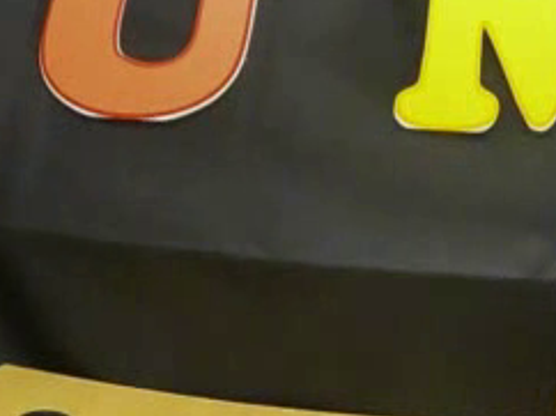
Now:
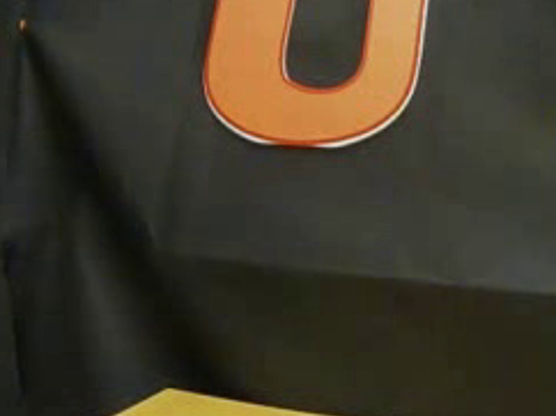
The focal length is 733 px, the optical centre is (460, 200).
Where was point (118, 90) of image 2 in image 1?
out of view
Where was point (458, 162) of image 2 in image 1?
[283, 136]
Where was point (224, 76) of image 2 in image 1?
[59, 50]
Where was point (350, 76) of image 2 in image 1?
[181, 50]
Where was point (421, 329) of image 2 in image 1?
[244, 305]
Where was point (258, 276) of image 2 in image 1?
[86, 252]
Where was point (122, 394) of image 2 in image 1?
out of view
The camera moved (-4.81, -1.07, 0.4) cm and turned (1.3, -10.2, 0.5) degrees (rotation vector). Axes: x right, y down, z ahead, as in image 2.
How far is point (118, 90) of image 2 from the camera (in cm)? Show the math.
Same point in image 1: out of view, so can't triangulate
Depth: about 76.5 cm
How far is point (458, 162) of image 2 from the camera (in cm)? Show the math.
Same point in image 1: (283, 136)
Lens distortion: too large to triangulate
Depth: about 74.4 cm
